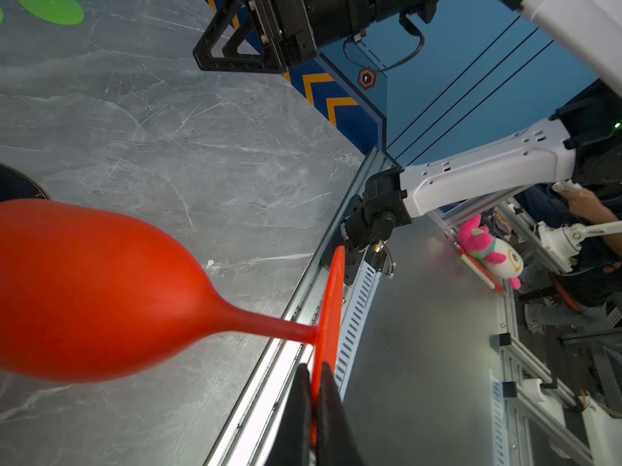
From the viewpoint of this photo, pixel (232,67) is 22.3 centimeters away.
The z-distance from the camera to pixel (552,256) is 101.1 centimeters.
The scene depth at pixel (540,247) is 100.7 centimeters.
In camera coordinates, pixel (330,436) has a depth of 6.3 centimeters.
The camera sees pixel (66,232) at a depth of 9.5 centimeters.
The distance from the camera to pixel (62,310) is 8.6 centimeters.
The estimated depth of pixel (84,319) from the camera is 8.7 centimeters.
